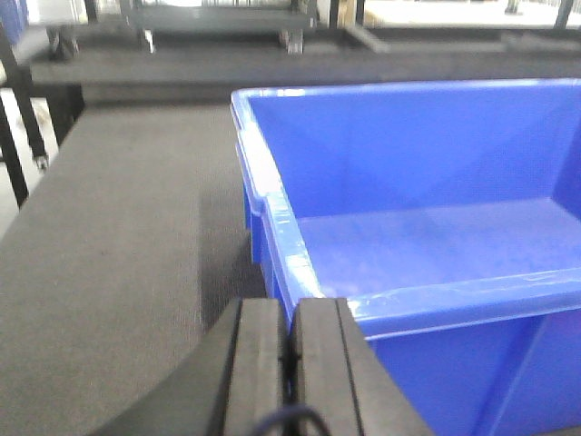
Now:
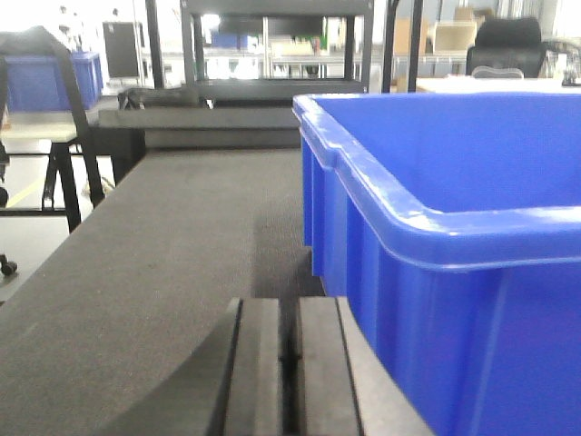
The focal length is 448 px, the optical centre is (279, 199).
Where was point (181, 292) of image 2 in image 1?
[133, 282]
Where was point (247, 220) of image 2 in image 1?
[192, 195]
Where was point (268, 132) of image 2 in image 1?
[211, 87]
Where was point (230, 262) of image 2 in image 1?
[177, 245]
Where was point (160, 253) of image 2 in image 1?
[110, 237]
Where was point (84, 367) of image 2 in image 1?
[52, 363]
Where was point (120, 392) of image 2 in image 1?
[87, 386]
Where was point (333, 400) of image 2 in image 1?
on the gripper
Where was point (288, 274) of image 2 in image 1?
[230, 258]
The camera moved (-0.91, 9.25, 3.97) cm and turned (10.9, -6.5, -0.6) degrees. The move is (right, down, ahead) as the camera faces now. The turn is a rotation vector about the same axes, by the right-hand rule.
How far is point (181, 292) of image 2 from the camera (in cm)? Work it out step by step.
Match in image 1: (133, 282)
Lens distortion: small
Corrected for the turn = (133, 282) rotated by (-10.9, 6.5, 0.6) degrees = (180, 369)
Disparity in y = 369 - 292 = 77 px
Pixels from centre = 369 - 199 = 170 px
Depth = (focal length · move down - pixels from centre · move ahead) / disparity = (448 · 9.25 - 170 · 3.97) / 77 = (4144 - 674.9) / 77 = 3469.1 / 77 = 45.1 cm
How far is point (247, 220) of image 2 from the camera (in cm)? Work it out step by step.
Match in image 1: (192, 195)
Lens distortion: small
Corrected for the turn = (192, 195) rotated by (-10.9, 6.5, 0.6) degrees = (243, 280)
Disparity in y = 280 - 220 = 60 px
Pixels from centre = 280 - 199 = 81 px
Depth = (focal length · move down - pixels from centre · move ahead) / disparity = (448 · 9.25 - 81 · 3.97) / 60 = (4144 - 321.57) / 60 = 3822.43 / 60 = 63.7 cm
